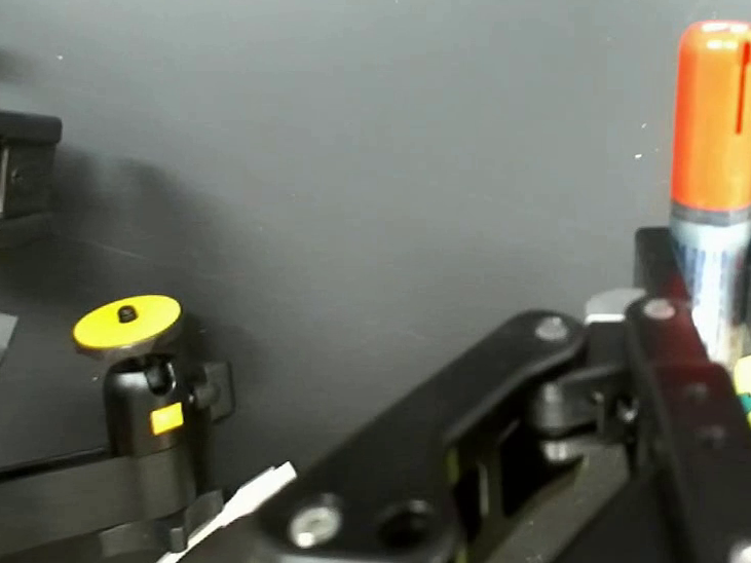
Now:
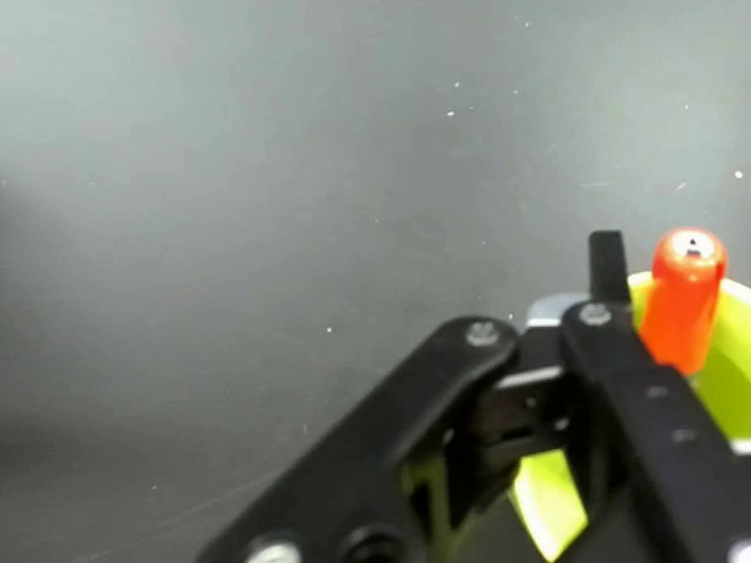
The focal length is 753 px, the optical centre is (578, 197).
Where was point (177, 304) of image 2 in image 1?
[414, 333]
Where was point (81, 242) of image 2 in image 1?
[330, 281]
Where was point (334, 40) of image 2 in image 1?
[527, 81]
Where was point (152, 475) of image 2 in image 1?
hidden
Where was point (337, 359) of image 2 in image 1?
hidden
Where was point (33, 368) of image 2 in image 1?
[310, 384]
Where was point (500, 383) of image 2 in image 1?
on the gripper
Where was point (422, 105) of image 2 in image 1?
[611, 147]
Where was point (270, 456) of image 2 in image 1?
hidden
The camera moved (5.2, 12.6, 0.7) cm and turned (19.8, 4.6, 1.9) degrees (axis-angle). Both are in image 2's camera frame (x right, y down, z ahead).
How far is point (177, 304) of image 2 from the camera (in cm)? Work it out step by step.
Match in image 1: (414, 333)
Lens distortion: small
Corrected for the turn = (414, 333) rotated by (-19.8, -4.6, -1.9) degrees = (331, 647)
Disparity in y = 647 - 304 = 343 px
Pixels from centre = 647 - 197 = 450 px
Depth = (focal length × move down - pixels from centre × move ahead) / disparity = (753 × 12.6 - 450 × 0.7) / 343 = (9487.8 - 315) / 343 = 9172.8 / 343 = 26.7 cm
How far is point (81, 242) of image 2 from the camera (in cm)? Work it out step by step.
Match in image 1: (330, 281)
Lens distortion: small
Corrected for the turn = (330, 281) rotated by (-19.8, -4.6, -1.9) degrees = (236, 586)
Disparity in y = 586 - 242 = 344 px
Pixels from centre = 586 - 197 = 389 px
Depth = (focal length × move down - pixels from centre × move ahead) / disparity = (753 × 12.6 - 389 × 0.7) / 344 = (9487.8 - 272.3) / 344 = 9215.5 / 344 = 26.8 cm
